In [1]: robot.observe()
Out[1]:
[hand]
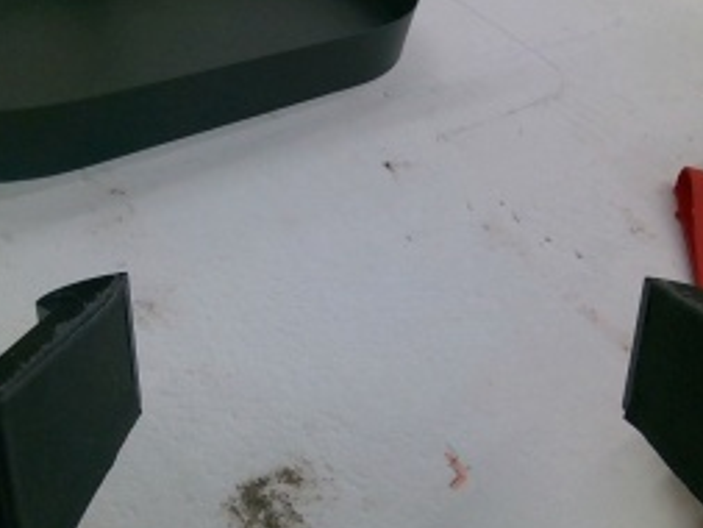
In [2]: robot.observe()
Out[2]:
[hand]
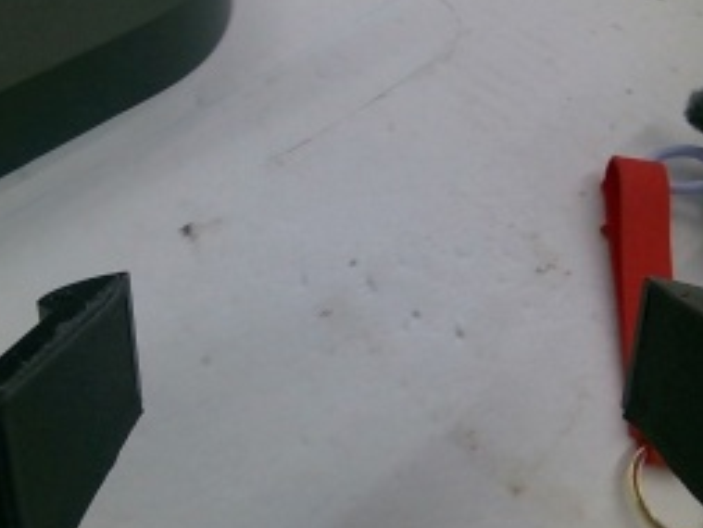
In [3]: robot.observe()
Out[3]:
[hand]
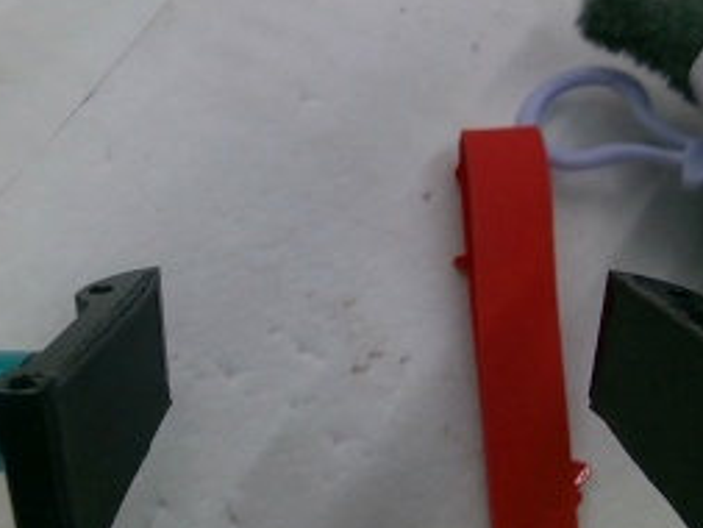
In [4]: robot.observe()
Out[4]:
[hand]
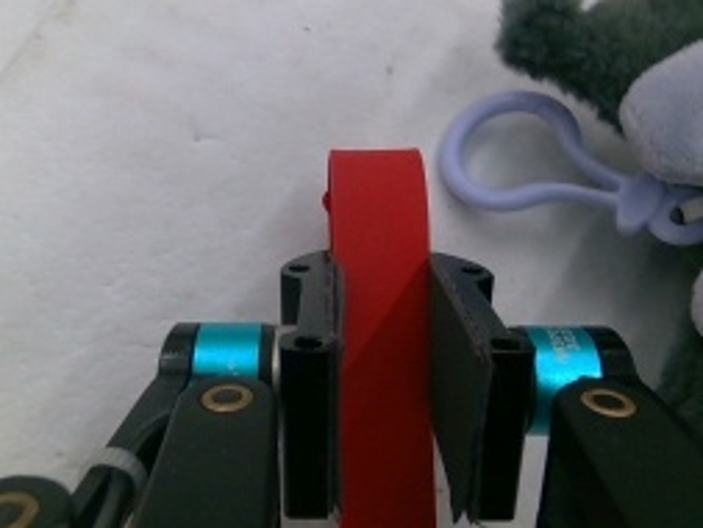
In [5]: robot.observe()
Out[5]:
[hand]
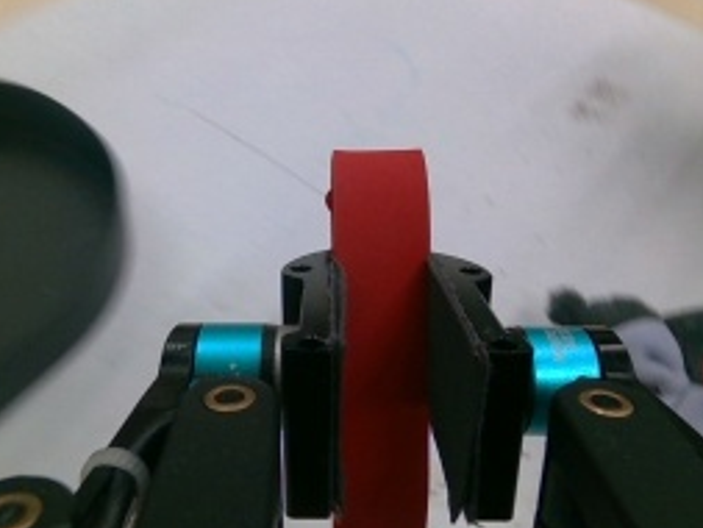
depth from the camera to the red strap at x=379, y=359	8.8cm
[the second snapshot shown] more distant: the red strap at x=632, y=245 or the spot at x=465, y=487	The red strap at x=632, y=245
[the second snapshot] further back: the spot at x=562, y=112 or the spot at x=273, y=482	The spot at x=562, y=112
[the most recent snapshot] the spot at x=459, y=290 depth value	8.3cm
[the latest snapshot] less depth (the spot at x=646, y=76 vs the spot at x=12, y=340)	The spot at x=12, y=340
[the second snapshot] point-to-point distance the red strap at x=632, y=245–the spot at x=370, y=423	10.5cm
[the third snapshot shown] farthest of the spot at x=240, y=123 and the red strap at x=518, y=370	The spot at x=240, y=123
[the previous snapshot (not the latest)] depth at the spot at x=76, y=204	12.1cm
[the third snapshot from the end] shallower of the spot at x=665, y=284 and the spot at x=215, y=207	The spot at x=665, y=284
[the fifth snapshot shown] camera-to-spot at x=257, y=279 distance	26.4cm
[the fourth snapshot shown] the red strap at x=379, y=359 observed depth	8.9cm
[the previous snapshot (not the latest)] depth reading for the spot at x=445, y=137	13.2cm
